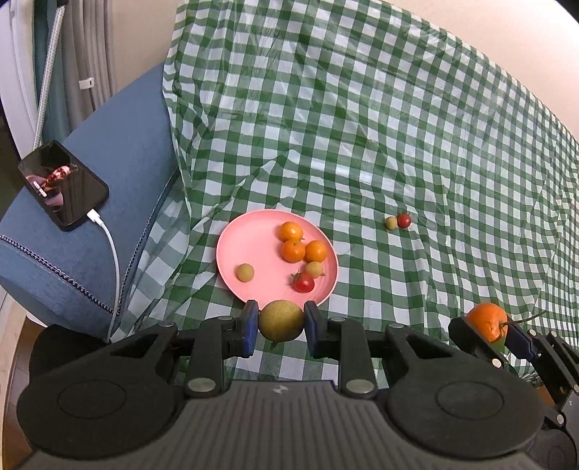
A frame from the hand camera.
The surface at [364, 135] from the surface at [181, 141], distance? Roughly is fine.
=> 422 millimeters.
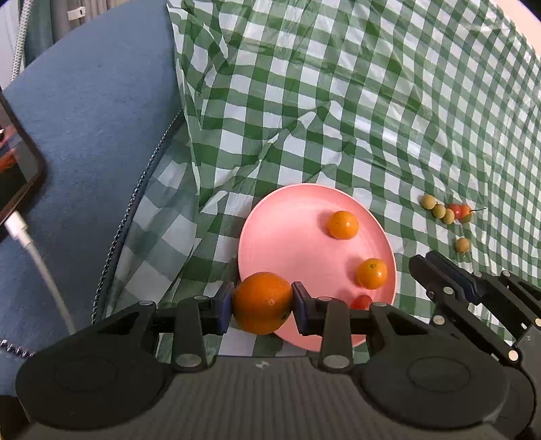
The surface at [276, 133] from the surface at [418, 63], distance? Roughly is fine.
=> 355 millimeters.
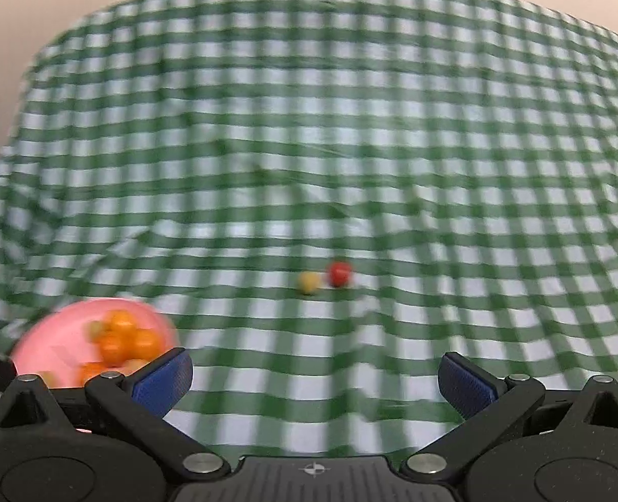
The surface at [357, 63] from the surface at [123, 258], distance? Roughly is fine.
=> 521 millimeters.
